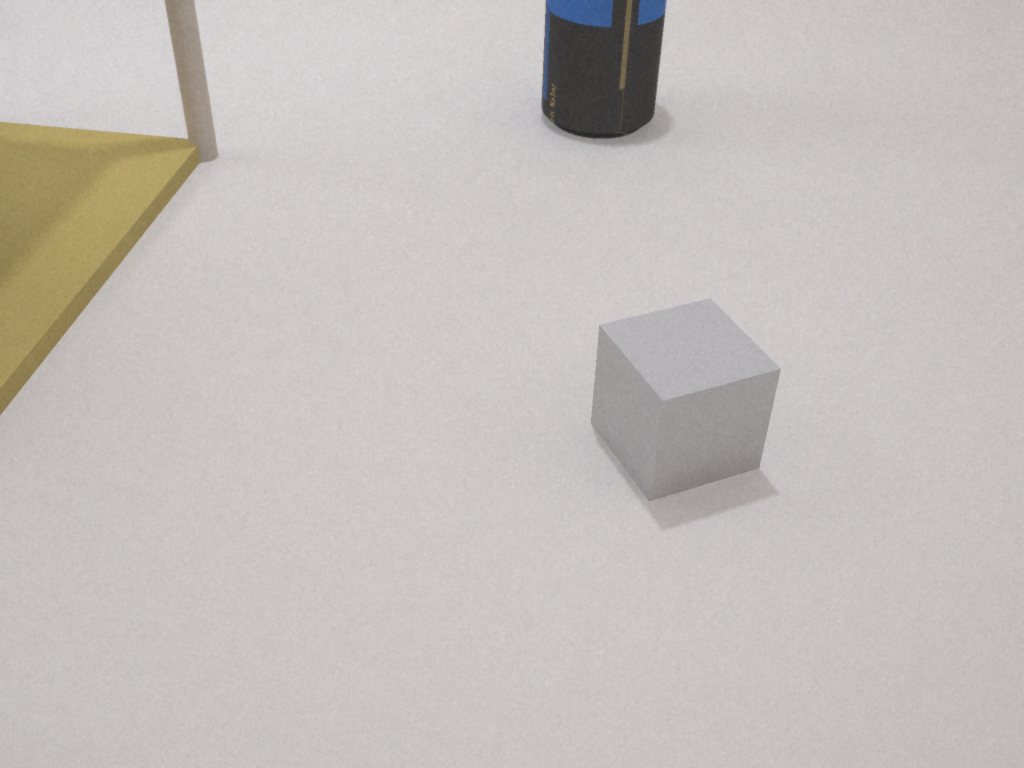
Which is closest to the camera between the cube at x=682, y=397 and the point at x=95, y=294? the cube at x=682, y=397
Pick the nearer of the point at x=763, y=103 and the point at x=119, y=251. the point at x=119, y=251
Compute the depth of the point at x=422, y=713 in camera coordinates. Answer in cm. 33.7 centimetres
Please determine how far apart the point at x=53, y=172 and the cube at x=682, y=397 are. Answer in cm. 37.0 centimetres
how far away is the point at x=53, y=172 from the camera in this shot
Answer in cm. 57.6 centimetres
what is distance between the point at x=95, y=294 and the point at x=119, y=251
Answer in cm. 2.9 centimetres
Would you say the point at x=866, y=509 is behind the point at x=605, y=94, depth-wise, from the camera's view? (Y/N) N
